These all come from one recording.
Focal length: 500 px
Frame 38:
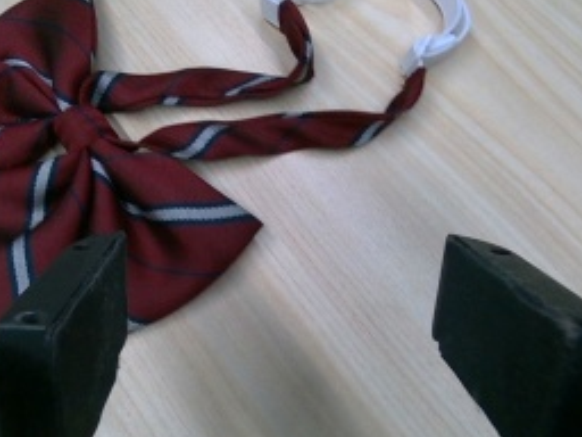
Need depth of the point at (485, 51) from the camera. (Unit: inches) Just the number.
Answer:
7.7
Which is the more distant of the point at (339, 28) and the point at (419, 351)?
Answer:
point at (339, 28)
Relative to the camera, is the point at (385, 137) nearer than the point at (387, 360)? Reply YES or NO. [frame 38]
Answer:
NO
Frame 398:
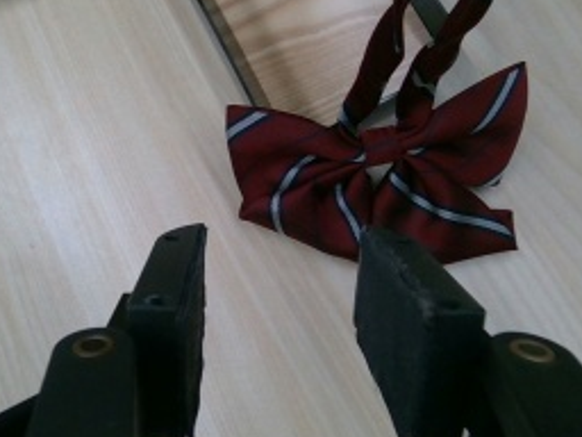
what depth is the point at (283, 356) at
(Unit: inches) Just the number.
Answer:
9.7
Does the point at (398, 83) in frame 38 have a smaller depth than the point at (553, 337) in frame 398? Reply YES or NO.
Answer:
YES
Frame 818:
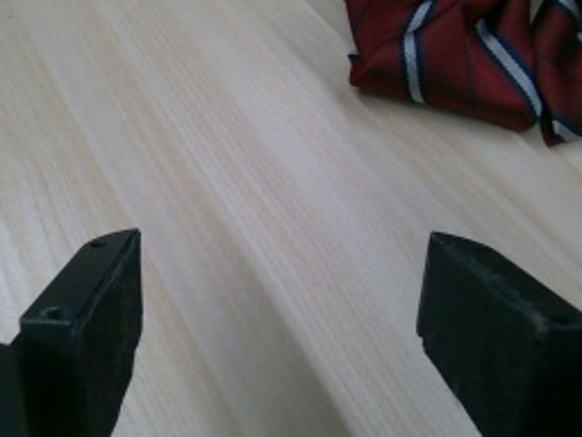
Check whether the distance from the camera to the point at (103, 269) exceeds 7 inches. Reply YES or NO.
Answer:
NO
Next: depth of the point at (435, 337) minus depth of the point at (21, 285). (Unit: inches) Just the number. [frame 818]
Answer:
-2.4
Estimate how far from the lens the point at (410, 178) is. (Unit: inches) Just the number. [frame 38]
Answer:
6.9
